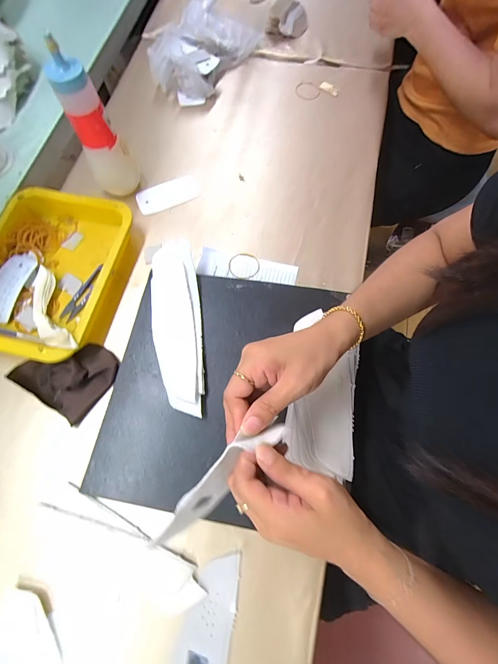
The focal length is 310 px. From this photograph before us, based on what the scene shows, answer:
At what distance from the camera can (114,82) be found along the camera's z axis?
101.5cm

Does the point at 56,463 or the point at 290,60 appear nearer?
the point at 56,463

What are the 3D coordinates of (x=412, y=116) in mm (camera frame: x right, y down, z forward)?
(338, -446, 639)

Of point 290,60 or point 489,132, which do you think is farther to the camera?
point 290,60

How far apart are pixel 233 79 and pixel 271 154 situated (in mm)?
210

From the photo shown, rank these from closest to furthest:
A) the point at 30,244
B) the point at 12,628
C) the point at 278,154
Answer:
the point at 12,628 → the point at 30,244 → the point at 278,154

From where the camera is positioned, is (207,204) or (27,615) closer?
(27,615)

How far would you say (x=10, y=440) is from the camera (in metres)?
0.40

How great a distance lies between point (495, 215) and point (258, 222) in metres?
0.33

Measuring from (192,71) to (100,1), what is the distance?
0.41m

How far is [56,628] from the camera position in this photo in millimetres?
323

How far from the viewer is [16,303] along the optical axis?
448 millimetres

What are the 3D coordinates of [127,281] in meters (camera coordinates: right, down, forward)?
(-0.184, -0.076, 0.466)

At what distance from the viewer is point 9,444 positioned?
400mm

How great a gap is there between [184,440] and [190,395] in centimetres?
5.6

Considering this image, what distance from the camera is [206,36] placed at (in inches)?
23.44

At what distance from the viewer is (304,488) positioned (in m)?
0.23

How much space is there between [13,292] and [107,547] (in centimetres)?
35.9

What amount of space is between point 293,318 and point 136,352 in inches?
8.51

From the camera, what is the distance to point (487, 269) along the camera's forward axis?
20.5 centimetres

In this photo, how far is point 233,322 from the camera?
423 mm

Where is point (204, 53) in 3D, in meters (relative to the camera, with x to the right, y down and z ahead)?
(-0.084, -0.526, 0.580)

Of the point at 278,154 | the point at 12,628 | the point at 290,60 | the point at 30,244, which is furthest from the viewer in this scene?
the point at 290,60
